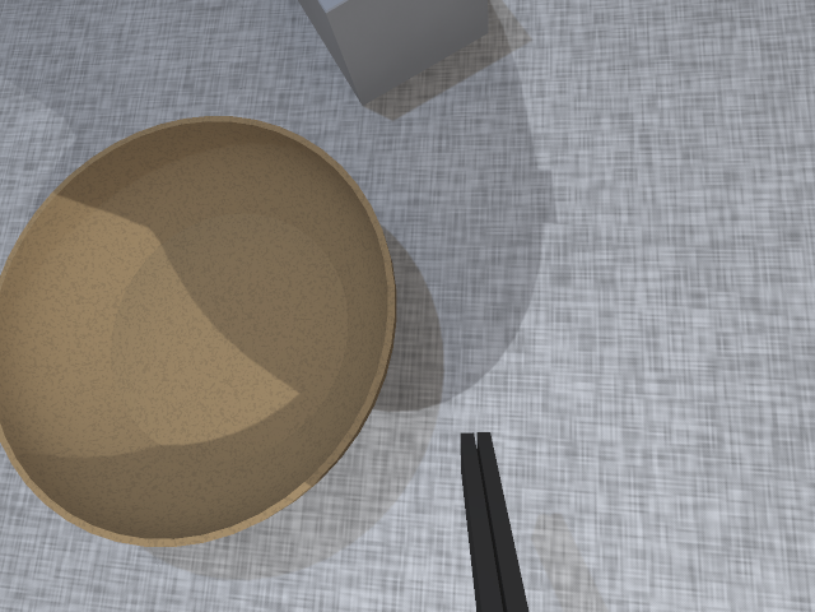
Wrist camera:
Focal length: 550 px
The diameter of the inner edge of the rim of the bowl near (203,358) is 141 millimetres.
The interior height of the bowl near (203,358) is 33 millimetres.
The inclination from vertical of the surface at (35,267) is 14 deg.
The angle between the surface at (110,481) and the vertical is 37 deg.
